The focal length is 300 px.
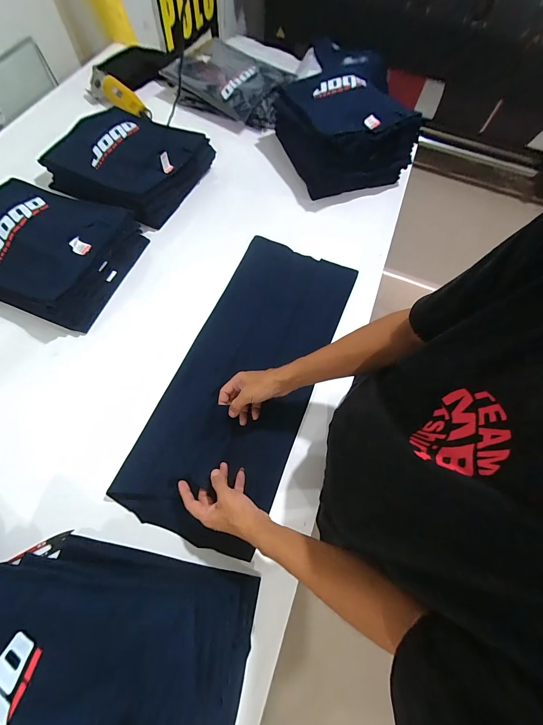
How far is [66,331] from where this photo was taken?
0.664m

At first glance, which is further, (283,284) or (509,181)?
(509,181)

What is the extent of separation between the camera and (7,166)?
84.4 cm

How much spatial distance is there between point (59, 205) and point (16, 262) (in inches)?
6.79

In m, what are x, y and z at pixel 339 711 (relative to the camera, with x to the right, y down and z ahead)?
(0.256, 1.300, 1.129)

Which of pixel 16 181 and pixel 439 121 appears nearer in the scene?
pixel 16 181

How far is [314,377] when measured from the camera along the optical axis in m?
0.531

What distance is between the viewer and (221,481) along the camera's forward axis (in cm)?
50.4

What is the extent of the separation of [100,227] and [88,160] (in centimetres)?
26.6

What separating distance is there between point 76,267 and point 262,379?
0.491 meters

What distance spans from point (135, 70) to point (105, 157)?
0.496 meters

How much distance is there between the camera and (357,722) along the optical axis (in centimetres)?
111.5

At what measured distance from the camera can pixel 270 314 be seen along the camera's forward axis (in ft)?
2.496

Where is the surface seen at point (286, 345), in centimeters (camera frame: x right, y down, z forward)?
(3.6, -4.1, 74.0)

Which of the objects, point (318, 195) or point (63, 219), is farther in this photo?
point (318, 195)

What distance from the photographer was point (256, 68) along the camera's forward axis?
3.414 ft

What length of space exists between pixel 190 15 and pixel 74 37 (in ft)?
3.268

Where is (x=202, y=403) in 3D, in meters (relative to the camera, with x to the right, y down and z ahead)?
(-0.151, 0.090, 0.664)

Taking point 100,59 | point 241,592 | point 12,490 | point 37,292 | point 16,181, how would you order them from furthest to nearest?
point 100,59 → point 16,181 → point 37,292 → point 12,490 → point 241,592

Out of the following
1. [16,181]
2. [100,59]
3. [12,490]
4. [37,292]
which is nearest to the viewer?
[12,490]

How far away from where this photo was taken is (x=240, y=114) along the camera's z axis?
974 mm

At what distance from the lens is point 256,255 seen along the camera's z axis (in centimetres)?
77.2

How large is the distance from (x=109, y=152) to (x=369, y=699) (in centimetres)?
203.5
